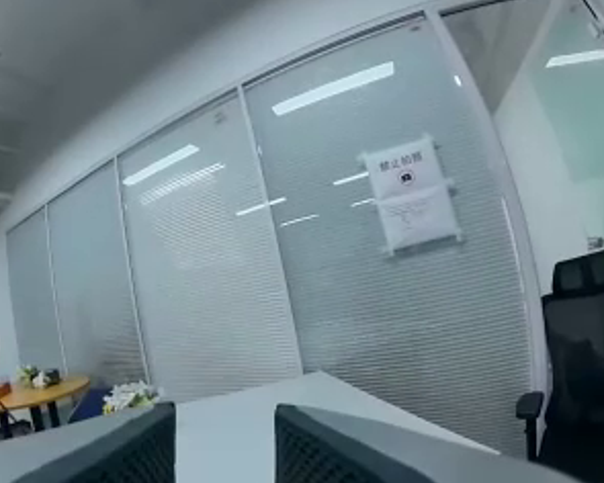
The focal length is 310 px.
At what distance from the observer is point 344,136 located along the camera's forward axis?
1.59m

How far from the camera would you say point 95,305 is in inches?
84.22

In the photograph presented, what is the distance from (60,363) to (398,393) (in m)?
3.00

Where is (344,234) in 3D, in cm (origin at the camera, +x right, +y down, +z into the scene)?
(21.3, -3.6, 156.3)

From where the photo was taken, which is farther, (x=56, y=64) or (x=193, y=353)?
(x=56, y=64)

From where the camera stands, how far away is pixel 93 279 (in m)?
2.17

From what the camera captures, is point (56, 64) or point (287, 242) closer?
point (287, 242)

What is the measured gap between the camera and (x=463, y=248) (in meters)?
1.40

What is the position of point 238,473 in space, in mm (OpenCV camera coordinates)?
(-132, 585, 650)

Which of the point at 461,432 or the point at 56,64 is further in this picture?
the point at 56,64

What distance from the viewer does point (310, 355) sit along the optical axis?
5.168ft

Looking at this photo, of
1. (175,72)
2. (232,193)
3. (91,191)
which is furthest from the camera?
(91,191)

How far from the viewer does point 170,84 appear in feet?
6.60

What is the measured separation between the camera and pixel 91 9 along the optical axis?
199.5 cm

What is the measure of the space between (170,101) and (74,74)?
64.45 inches

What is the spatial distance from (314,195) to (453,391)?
116.7 cm

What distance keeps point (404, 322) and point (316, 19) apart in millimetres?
1737

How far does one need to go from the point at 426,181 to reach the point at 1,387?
10.113 ft

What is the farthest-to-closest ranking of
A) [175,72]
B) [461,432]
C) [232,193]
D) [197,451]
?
1. [175,72]
2. [232,193]
3. [461,432]
4. [197,451]

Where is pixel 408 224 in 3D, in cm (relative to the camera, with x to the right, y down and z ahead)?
(49.7, -8.2, 146.9)

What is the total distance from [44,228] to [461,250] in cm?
354.7

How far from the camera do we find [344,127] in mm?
1592

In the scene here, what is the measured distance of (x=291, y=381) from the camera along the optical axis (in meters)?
1.40
